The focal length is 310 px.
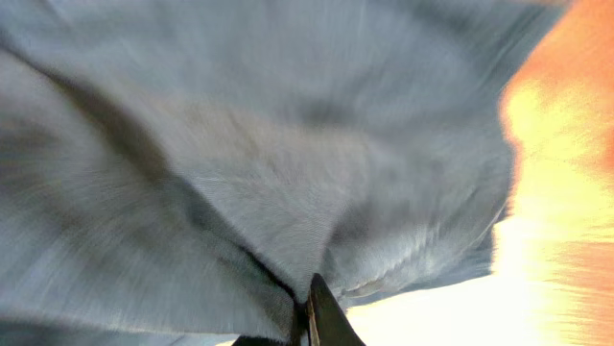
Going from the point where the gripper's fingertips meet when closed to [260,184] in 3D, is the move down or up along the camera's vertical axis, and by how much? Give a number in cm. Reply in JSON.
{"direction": "up", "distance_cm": 2.8}

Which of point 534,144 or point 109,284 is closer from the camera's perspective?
point 109,284

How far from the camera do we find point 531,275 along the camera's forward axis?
18.1cm

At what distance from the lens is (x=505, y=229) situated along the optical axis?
17.9 centimetres

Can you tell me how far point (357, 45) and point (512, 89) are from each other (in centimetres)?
9.5

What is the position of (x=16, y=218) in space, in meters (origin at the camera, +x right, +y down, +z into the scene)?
(-0.144, 0.023, 0.154)

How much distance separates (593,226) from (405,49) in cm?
15.4

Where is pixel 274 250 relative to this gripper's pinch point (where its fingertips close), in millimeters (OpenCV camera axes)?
(-15, 7, 71)

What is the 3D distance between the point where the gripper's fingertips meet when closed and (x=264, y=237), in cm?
7.5

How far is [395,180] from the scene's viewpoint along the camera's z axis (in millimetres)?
172

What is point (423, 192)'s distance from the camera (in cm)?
17.4

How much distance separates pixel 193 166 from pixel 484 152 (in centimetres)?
16.4

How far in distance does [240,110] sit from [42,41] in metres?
0.108

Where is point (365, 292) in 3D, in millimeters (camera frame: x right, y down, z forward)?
(34, 67, 172)

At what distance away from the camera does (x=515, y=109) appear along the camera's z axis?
0.180 m

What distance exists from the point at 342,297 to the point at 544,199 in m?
0.133

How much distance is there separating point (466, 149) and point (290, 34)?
11.9 cm

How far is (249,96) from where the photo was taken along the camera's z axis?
0.557 feet

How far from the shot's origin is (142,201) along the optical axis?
0.545 feet

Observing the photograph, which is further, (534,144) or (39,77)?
(534,144)

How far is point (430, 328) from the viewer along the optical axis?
177 mm

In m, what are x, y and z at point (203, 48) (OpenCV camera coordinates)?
(-0.054, -0.067, 0.168)

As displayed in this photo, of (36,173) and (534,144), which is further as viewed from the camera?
(534,144)

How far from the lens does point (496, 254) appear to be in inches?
7.05

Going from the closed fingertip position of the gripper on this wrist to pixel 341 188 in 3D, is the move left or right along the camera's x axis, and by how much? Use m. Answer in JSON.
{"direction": "right", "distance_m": 0.020}
